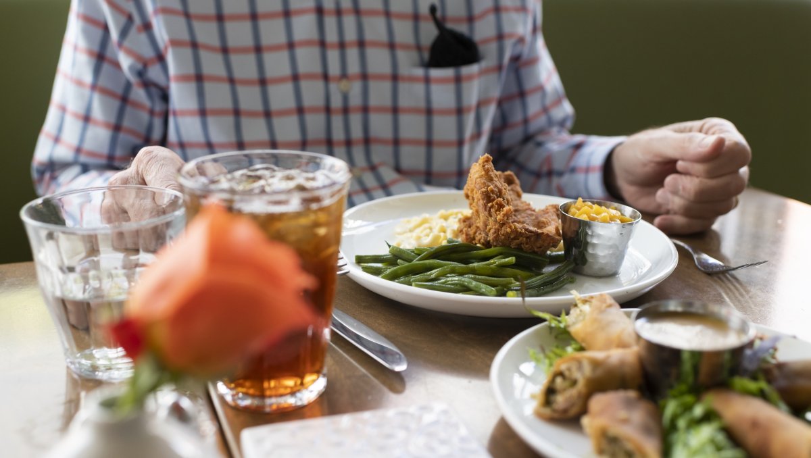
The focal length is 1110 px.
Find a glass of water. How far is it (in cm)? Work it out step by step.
Location: (96, 263)
Edge pixels: (74, 370), (114, 187)
Size in pixels = √((114 - 74)² + (370 - 187)²) = 187 px
True size ≈ 11.0 cm
Depth = focal length · true size / size in pixels = 1110 · 11.0 / 187 = 65.3 cm
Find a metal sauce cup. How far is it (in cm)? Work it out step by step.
Location: (690, 352)
Edge pixels: (640, 356), (753, 338)
Size in pixels = √((753 - 640)² + (356 - 338)²) = 114 px
True size ≈ 6.0 cm
Depth = focal length · true size / size in pixels = 1110 · 6.0 / 114 = 58.4 cm
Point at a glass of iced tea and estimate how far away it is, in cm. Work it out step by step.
Location: (297, 223)
Edge pixels: (272, 150), (292, 406)
Size in pixels = √((292 - 272)² + (406 - 150)²) = 257 px
True size ≈ 14.0 cm
Depth = focal length · true size / size in pixels = 1110 · 14.0 / 257 = 60.5 cm
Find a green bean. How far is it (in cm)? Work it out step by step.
Location: (470, 271)
Edge pixels: (381, 277), (530, 272)
Size in pixels = √((530 - 381)² + (277 - 272)²) = 149 px
True size ≈ 11.0 cm
Depth = focal length · true size / size in pixels = 1110 · 11.0 / 149 = 81.9 cm
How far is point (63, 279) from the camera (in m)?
0.643
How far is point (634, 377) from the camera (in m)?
0.598
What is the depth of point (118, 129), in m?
1.172
